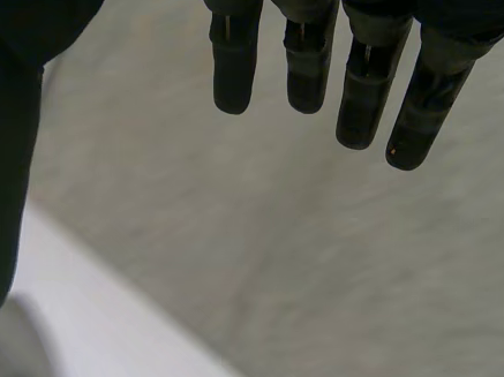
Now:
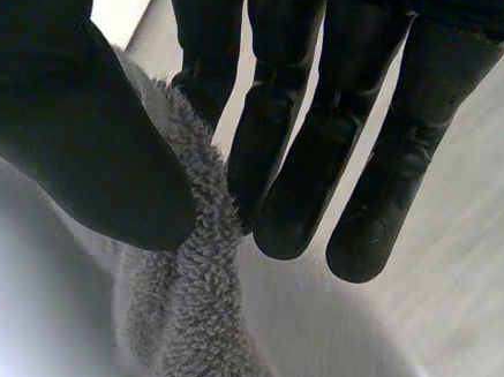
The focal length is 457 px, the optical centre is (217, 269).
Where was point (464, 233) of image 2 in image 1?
[308, 301]
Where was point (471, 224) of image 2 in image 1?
[311, 294]
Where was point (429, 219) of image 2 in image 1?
[282, 294]
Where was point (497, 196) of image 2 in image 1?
[325, 271]
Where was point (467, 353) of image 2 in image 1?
out of view
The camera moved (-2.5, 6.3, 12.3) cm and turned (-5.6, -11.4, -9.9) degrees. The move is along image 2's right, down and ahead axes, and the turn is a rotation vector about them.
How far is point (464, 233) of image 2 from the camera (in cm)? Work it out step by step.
Match in image 1: (308, 301)
Lens distortion: small
Without the rotation = (308, 301) rotated by (5.6, 11.4, 9.9) degrees = (403, 281)
Shift in x = 403 - 464 = -61 px
Pixels from centre = 403 - 217 = 186 px
Depth = (focal length × move right - pixels from centre × move ahead) / shift = (457 × (-2.5) - 186 × 12.3) / (-61) = (-1142.5 - 2287.8) / (-61) = -3430.3 / (-61) = 56.2 cm
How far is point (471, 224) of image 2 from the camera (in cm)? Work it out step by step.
Match in image 1: (311, 294)
Lens distortion: small
Without the rotation = (311, 294) rotated by (5.6, 11.4, 9.9) degrees = (408, 274)
Shift in x = 408 - 471 = -63 px
Pixels from centre = 408 - 217 = 191 px
Depth = (focal length × move right - pixels from centre × move ahead) / shift = (457 × (-2.5) - 191 × 12.3) / (-63) = (-1142.5 - 2349.3) / (-63) = -3491.8 / (-63) = 55.4 cm
